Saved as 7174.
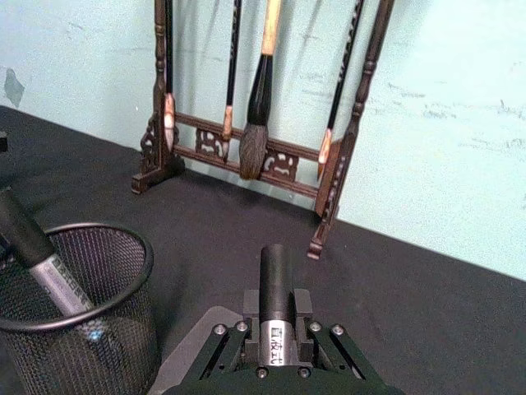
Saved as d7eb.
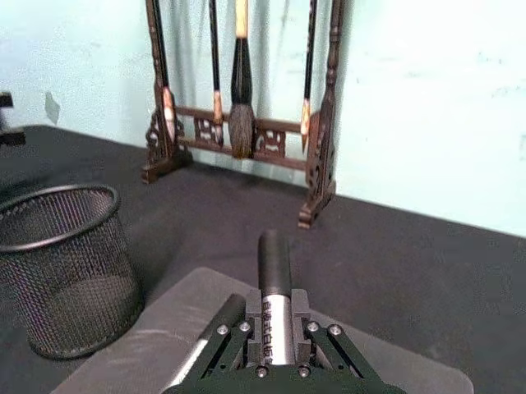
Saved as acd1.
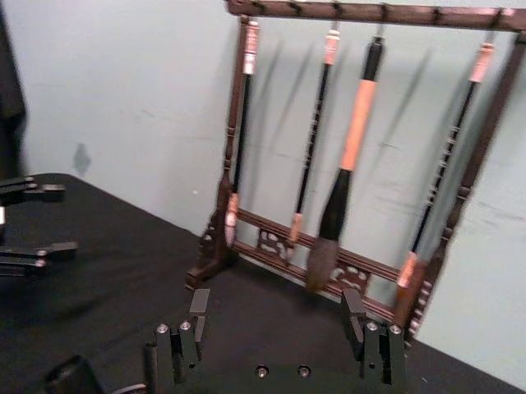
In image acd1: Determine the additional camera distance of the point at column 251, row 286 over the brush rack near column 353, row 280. 9 centimetres behind.
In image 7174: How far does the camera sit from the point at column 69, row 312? Estimated at 19 centimetres.
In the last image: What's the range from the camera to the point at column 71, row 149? 71 centimetres or so.
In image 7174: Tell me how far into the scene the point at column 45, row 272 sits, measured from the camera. That's 19 centimetres.
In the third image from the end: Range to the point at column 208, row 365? 12 centimetres.
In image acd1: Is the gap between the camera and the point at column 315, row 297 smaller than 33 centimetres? No
